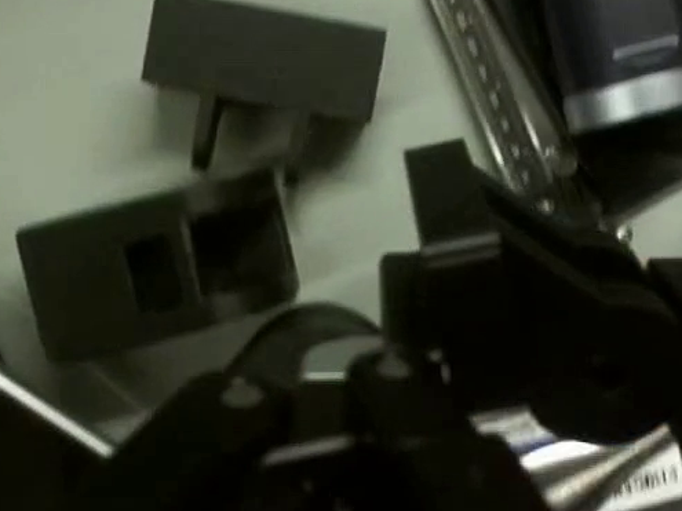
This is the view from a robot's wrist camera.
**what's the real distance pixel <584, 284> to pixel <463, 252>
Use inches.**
Approximately 0.8 in.

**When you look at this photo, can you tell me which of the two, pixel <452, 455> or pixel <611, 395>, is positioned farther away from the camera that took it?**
Pixel <611, 395>, I'd say.

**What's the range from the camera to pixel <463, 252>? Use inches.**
About 5.7 in.

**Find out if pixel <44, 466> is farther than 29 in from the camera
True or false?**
False.

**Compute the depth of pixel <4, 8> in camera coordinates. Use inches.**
Roughly 14.1 in from the viewpoint.

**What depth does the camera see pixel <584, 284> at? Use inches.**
Maybe 5.9 in.

